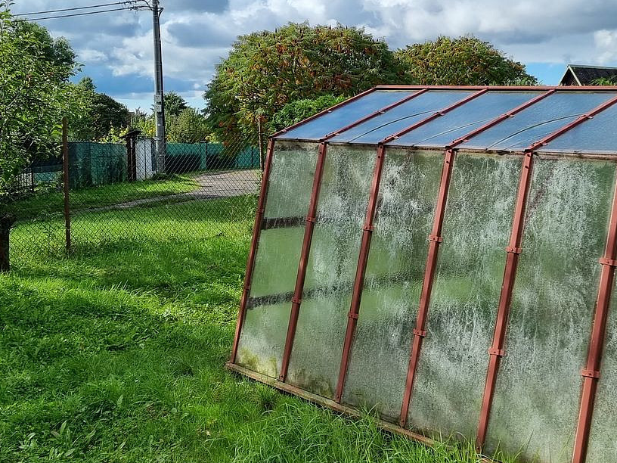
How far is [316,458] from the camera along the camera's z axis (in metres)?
4.83

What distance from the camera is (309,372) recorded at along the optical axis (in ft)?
19.8

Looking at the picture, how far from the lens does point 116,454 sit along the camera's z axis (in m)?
5.23

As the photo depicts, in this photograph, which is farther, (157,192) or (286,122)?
(157,192)

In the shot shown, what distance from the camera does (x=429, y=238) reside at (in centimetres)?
518

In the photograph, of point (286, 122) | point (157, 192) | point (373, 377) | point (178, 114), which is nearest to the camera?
point (373, 377)

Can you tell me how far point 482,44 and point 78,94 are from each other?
22495mm

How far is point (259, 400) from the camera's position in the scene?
5.99 m

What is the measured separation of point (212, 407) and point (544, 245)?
2893 millimetres

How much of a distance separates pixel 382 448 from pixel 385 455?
78 mm

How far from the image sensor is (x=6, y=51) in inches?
392

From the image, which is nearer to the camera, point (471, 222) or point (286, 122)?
point (471, 222)

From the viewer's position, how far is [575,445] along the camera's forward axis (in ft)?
14.0

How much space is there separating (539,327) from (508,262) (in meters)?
0.46

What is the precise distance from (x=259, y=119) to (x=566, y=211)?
26.4ft

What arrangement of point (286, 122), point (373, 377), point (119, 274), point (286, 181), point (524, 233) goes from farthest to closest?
point (286, 122) > point (119, 274) > point (286, 181) > point (373, 377) > point (524, 233)

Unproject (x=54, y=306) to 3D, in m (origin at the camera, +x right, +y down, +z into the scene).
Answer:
(-2.88, 0.85, 8.46)

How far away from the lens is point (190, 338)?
7.63 metres

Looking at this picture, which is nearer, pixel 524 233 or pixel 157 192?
pixel 524 233

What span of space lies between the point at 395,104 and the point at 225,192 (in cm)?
1599

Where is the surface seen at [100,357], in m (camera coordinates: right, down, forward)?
(-1.94, 1.18, 7.00)

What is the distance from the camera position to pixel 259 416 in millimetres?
5697

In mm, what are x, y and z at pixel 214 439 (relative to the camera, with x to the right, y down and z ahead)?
(-661, 1476, 5263)
